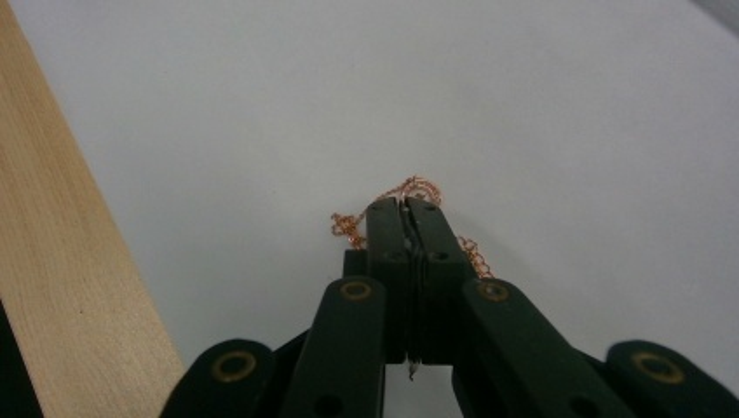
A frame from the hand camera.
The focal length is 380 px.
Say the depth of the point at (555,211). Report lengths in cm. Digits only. 11.8
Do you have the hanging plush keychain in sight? No.
